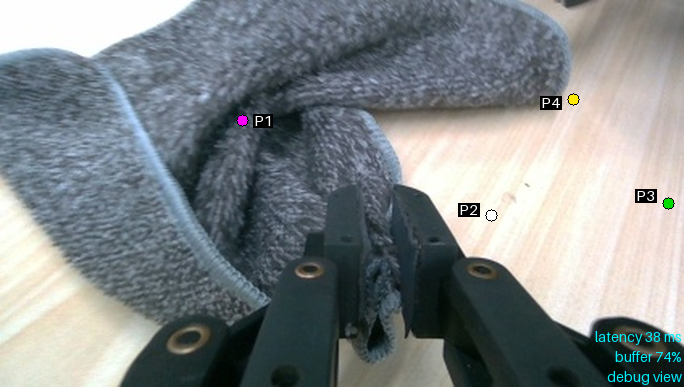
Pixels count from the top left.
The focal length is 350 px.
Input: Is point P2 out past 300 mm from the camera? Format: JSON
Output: {"estimate": false}
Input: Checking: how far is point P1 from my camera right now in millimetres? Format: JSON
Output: {"estimate_mm": 155}
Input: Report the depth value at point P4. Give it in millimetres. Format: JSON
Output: {"estimate_mm": 177}
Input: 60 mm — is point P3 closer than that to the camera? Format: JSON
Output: {"estimate": false}
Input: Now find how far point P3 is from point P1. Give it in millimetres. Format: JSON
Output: {"estimate_mm": 185}
